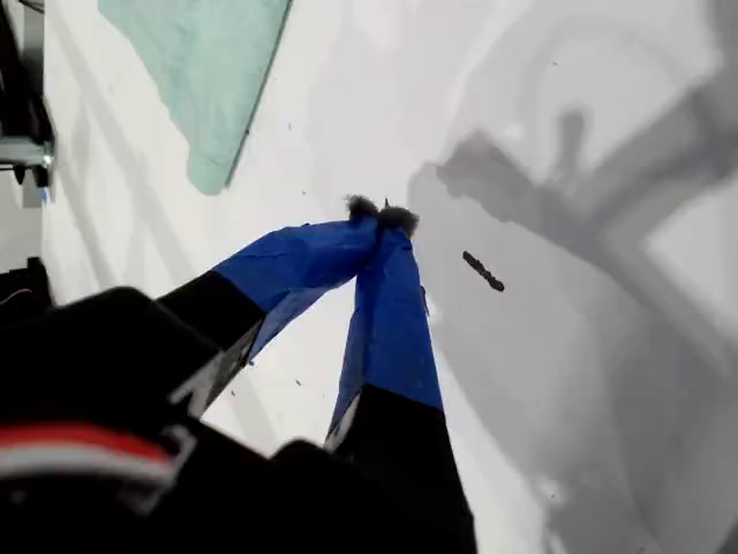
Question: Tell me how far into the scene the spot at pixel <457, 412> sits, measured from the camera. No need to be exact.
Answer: 7 inches

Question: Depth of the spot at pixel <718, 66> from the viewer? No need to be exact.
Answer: 4 inches

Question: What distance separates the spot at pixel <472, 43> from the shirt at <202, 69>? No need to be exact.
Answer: 6 inches

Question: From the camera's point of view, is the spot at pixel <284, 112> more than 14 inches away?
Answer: No

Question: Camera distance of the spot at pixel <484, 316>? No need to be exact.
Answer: 7 inches

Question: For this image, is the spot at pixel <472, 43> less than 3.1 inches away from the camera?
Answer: No

